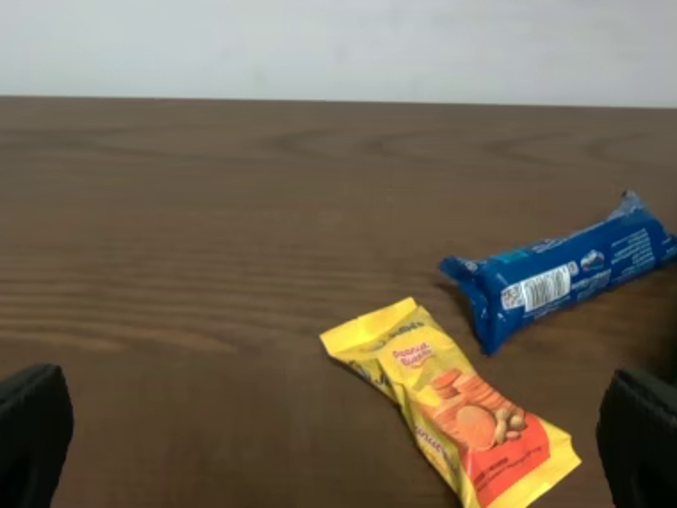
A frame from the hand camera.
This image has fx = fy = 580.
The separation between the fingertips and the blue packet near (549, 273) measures 0.255 m.
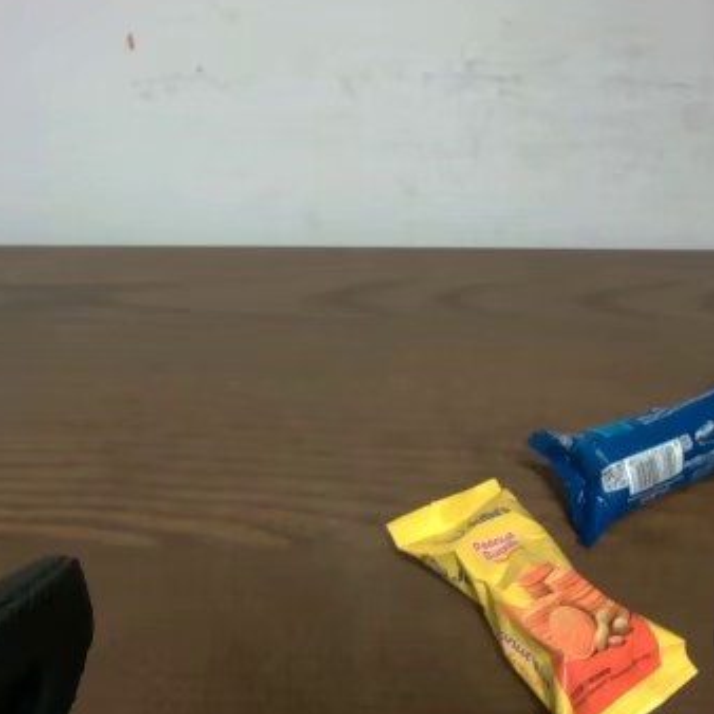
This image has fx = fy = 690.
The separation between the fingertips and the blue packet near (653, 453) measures 0.252 m.
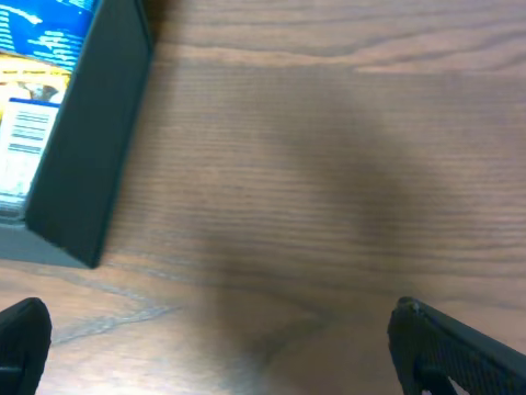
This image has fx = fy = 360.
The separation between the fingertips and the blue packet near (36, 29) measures 0.208 m.
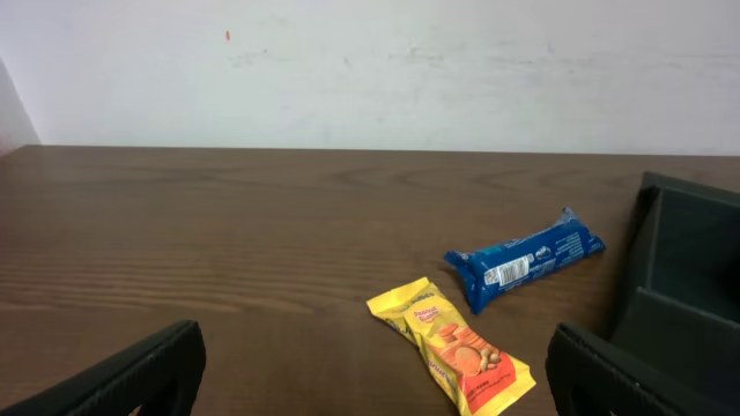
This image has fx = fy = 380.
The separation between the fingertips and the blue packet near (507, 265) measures 0.247 m.
